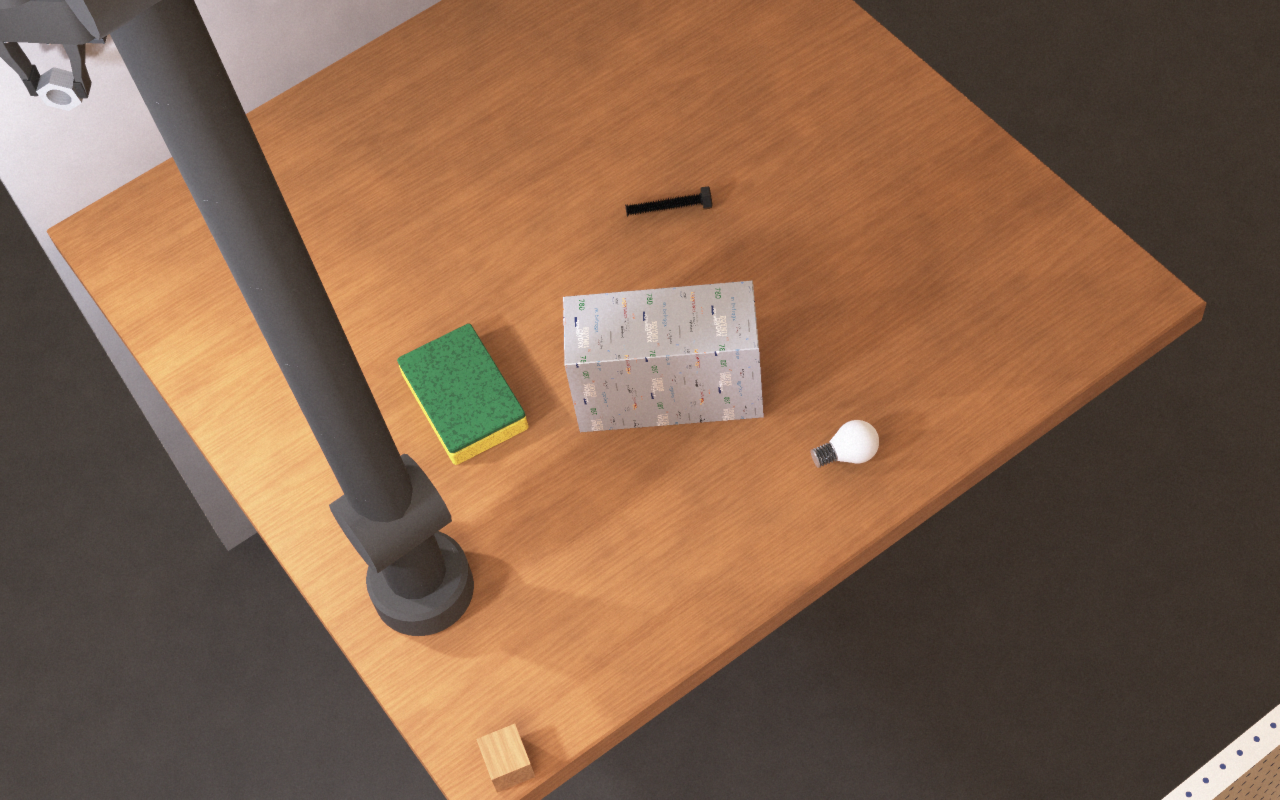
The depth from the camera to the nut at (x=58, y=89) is 1.51 m.
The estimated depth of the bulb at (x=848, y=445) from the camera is 1.47 m.
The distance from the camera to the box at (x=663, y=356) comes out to 1.44 m.
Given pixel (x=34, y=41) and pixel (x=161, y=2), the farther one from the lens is pixel (x=34, y=41).
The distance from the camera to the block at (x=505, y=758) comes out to 1.35 m.
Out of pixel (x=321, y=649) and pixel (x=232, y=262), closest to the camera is pixel (x=232, y=262).
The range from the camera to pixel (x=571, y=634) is 1.43 m.
